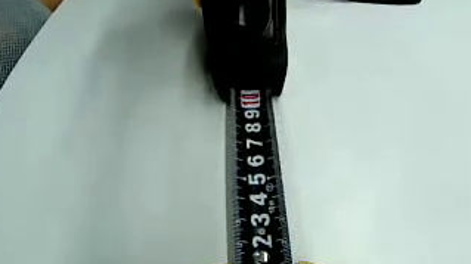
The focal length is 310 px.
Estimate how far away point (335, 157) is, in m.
0.166
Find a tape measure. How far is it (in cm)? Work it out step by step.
Location: (254, 174)
Edges: (229, 193), (282, 190)
Size in pixels = sqrt((282 - 229)^2 + (193 - 190)^2) = 53 px
True size: about 2.4 cm
Distance from the camera = focal length * true size / size in pixels = 310 * 2.4 / 53 = 14.0 cm
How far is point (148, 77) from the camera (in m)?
0.210
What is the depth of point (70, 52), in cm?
23.8
